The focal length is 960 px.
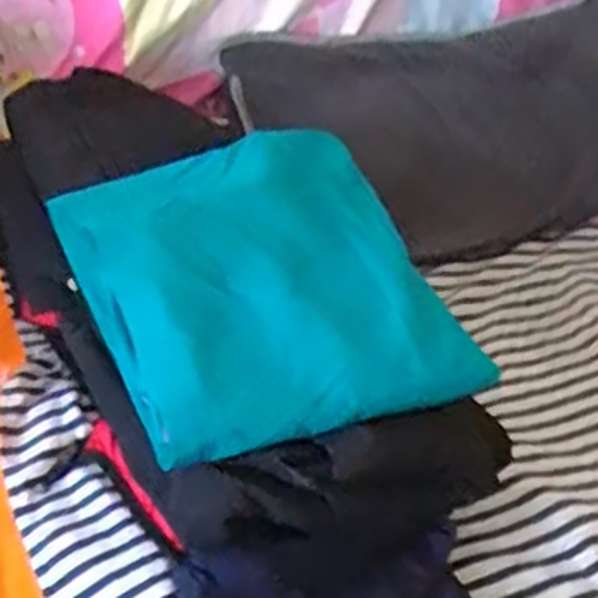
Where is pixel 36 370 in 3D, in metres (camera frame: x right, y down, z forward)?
(-0.231, 0.063, 0.837)

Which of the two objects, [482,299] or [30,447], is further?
[482,299]

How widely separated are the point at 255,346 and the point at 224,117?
2.151ft

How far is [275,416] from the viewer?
638 mm

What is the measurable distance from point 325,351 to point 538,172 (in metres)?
0.55

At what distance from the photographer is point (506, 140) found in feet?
3.73

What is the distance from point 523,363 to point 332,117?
0.38 meters

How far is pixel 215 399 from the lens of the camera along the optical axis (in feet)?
2.05

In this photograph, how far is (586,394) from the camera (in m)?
0.92

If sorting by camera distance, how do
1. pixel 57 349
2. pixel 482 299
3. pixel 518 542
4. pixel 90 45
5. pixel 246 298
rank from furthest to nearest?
pixel 90 45 → pixel 482 299 → pixel 57 349 → pixel 518 542 → pixel 246 298

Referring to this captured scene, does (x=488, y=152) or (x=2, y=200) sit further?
(x=488, y=152)

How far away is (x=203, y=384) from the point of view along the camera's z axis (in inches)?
24.74

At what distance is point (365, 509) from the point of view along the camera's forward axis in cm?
67.9

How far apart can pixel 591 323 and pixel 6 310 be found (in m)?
0.59

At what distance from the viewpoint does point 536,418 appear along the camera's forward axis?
88.6cm

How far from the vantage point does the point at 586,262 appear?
108.9cm

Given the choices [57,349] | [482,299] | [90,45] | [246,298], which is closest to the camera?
[246,298]

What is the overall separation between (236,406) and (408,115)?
60.3 centimetres

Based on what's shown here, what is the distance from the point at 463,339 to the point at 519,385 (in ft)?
0.74

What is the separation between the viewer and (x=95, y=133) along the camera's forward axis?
103.2 cm

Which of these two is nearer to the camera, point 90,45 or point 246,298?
point 246,298

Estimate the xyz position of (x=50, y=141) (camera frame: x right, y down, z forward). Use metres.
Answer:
(-0.265, -0.168, 1.012)

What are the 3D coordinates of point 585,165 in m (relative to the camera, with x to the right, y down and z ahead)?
(0.330, -0.154, 1.124)
